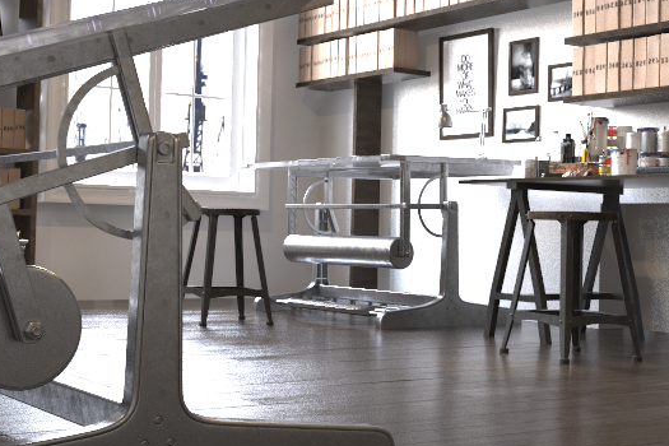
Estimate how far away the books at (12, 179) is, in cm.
622.7
